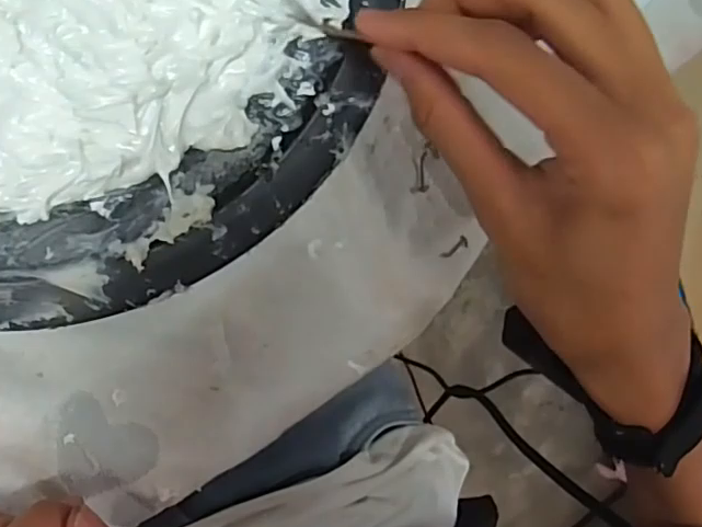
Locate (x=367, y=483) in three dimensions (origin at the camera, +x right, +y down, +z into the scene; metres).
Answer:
(0.013, 0.128, 0.385)

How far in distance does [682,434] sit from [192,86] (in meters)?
0.222

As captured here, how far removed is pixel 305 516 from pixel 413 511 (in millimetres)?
71

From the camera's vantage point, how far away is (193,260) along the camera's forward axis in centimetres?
22.4

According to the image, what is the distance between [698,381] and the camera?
242 millimetres

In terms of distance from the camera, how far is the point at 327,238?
11.08 inches

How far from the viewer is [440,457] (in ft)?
1.473

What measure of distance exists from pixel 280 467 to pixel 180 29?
0.259 m

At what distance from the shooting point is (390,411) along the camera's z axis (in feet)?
1.434

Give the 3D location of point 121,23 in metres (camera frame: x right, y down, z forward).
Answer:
(-0.071, -0.082, 0.204)

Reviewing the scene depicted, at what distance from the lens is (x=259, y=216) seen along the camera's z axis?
0.756 ft

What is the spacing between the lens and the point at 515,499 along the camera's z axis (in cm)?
130.3

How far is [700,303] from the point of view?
679 millimetres

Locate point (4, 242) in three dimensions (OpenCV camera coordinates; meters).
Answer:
(-0.112, -0.009, 0.199)

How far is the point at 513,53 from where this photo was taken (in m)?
0.184
